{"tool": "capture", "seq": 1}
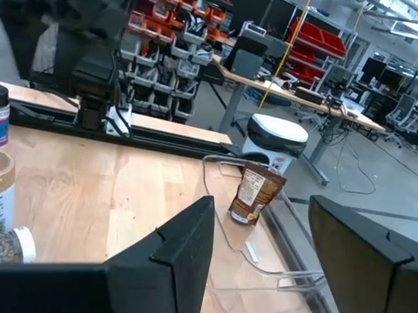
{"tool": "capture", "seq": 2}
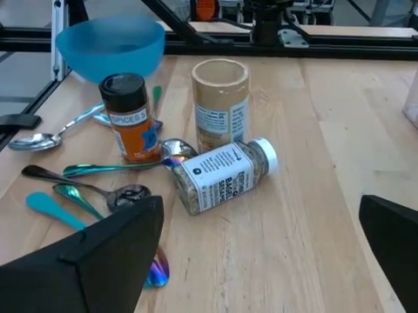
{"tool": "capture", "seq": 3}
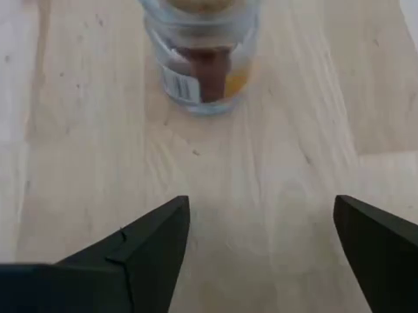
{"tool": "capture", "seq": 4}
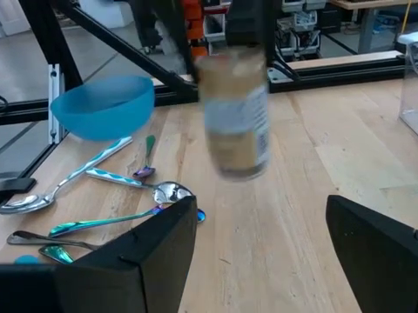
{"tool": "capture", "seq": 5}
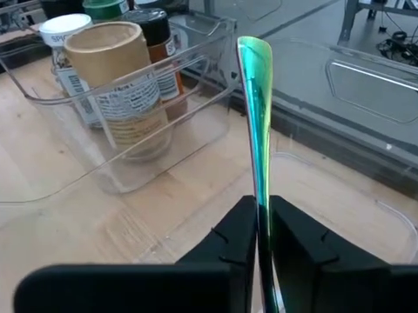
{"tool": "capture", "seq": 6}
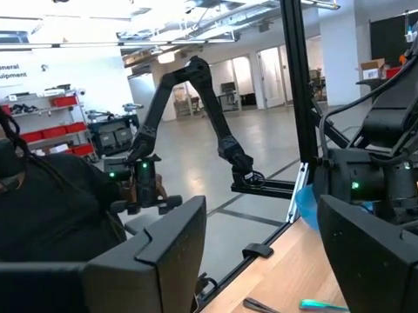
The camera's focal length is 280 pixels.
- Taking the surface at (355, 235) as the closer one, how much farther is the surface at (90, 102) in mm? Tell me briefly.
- Approximately 4757 mm.
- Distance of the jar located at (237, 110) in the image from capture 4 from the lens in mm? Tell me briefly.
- The depth is 229 mm.
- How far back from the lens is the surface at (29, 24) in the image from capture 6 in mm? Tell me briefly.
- Approximately 4382 mm.
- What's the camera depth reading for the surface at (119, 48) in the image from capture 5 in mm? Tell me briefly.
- I'd estimate 208 mm.
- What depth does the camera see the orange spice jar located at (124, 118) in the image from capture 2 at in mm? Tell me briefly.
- I'd estimate 288 mm.
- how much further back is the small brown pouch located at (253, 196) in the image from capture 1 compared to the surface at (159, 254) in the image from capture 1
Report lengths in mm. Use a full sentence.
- The small brown pouch located at (253, 196) in the image from capture 1 sits 442 mm further back.
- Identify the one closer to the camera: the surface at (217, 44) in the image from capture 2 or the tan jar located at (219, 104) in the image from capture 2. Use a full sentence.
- The tan jar located at (219, 104) in the image from capture 2 is nearer.
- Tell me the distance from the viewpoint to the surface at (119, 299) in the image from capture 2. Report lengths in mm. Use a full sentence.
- The surface at (119, 299) in the image from capture 2 sits about 78 mm away.
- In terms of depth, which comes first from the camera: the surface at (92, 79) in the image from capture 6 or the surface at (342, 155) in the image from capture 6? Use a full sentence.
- The surface at (342, 155) in the image from capture 6 is the nearer one.
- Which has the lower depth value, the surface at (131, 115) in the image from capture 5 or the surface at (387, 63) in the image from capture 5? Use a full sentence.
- Pretty sure it's the surface at (387, 63) in the image from capture 5.
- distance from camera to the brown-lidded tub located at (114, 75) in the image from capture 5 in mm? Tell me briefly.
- Approximately 217 mm.
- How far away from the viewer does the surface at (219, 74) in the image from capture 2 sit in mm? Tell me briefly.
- I'd estimate 288 mm.
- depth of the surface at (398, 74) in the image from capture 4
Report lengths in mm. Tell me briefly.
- Approximately 532 mm.
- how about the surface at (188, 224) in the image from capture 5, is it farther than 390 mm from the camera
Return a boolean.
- false
